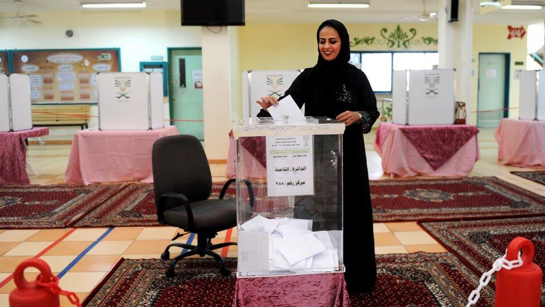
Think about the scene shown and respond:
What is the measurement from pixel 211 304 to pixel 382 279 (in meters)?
1.02

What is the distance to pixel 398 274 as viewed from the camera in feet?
9.97

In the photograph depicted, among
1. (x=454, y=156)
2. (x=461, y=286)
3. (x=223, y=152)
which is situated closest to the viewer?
(x=461, y=286)

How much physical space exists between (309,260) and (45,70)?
33.0 feet

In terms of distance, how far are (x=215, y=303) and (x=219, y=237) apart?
4.33ft

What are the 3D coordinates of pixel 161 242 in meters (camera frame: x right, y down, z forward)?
(-0.84, 0.68, 3.78)

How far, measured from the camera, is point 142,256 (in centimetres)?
349

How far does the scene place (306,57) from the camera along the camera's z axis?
40.0 ft

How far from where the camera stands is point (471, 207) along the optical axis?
4.68m

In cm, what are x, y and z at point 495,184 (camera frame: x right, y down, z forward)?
(254, 35, 569)

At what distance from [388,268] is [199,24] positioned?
16.9 feet

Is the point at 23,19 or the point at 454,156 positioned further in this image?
the point at 23,19

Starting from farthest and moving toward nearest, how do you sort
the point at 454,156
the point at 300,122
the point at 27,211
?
the point at 454,156 > the point at 27,211 > the point at 300,122

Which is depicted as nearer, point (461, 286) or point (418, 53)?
point (461, 286)

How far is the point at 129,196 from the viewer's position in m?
5.28

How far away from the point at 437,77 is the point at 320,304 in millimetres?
5181

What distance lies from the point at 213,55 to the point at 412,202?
12.8 ft

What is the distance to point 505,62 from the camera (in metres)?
12.6

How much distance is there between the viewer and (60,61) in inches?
404

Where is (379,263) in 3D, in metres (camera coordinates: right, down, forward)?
(0.70, 0.71, 3.23)

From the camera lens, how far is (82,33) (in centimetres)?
1020

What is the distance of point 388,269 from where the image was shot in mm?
3115

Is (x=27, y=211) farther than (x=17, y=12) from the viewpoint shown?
No
